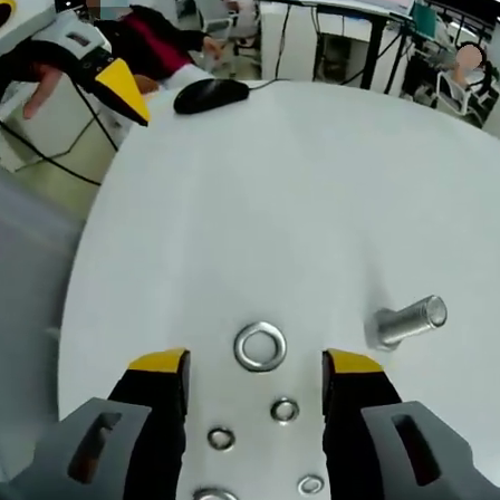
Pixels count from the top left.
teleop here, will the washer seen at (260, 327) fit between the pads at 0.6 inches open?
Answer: Nope
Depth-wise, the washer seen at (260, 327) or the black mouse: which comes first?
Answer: The washer
